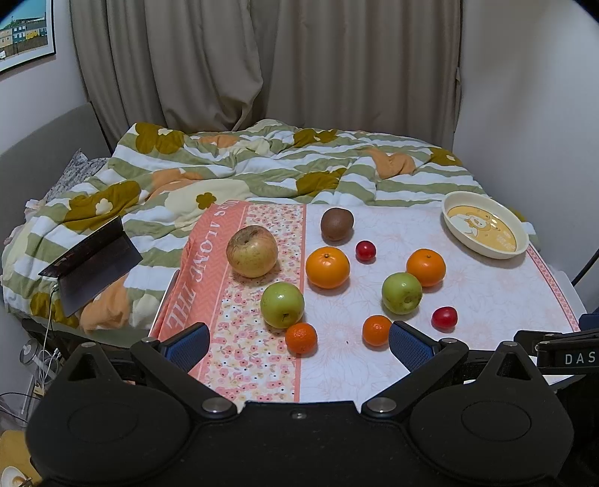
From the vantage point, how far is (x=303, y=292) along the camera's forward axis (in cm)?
38.0

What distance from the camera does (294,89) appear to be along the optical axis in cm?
131.9

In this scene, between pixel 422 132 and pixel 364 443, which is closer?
pixel 364 443

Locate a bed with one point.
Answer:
(49,157)

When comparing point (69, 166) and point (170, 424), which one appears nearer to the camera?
point (170, 424)

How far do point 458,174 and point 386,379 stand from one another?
1.051 meters

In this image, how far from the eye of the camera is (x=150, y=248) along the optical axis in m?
0.733

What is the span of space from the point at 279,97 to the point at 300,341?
143.9 centimetres

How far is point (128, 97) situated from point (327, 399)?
173.2 cm

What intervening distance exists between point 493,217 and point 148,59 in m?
1.684

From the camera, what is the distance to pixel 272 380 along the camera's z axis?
0.945 feet

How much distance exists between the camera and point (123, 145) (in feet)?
3.186

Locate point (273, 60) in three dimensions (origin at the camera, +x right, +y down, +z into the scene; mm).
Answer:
(-136, -1044, 1173)

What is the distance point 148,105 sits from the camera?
1.229 metres

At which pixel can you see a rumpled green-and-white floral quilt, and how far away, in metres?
(239, 165), 1.039 metres

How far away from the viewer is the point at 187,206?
0.826 meters

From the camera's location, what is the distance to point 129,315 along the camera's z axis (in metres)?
0.629

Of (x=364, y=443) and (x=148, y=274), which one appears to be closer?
(x=364, y=443)

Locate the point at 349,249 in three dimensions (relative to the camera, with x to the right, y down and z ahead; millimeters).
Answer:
(78, -19, 441)
